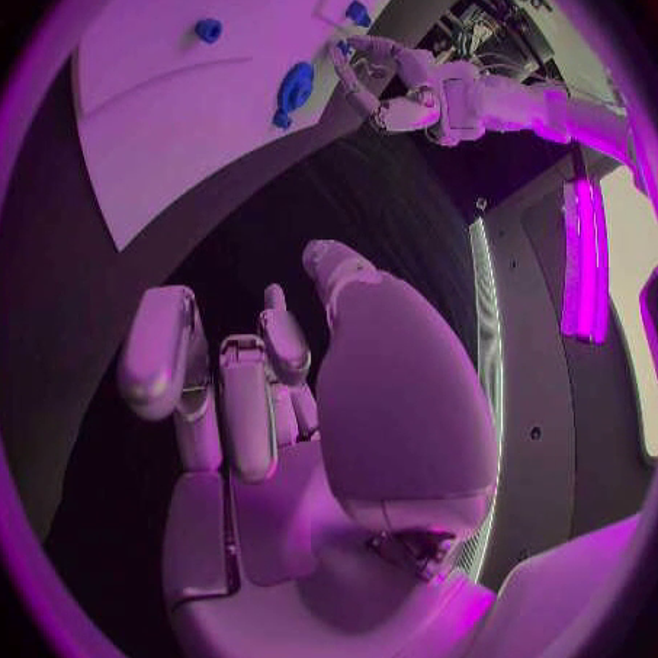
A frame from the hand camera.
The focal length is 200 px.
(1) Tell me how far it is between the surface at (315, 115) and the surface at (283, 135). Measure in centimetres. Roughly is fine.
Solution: Somewhere around 9 centimetres.
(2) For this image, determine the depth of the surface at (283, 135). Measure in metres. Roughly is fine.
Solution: 0.26 metres from the camera.
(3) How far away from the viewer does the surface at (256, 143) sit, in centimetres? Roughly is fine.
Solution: The surface at (256, 143) sits about 21 centimetres away.
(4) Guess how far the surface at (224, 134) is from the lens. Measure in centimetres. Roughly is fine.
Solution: I'd estimate 15 centimetres.
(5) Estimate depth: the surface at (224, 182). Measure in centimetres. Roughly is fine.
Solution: The camera is 21 centimetres from the surface at (224, 182).
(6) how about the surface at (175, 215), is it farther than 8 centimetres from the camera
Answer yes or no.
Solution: yes
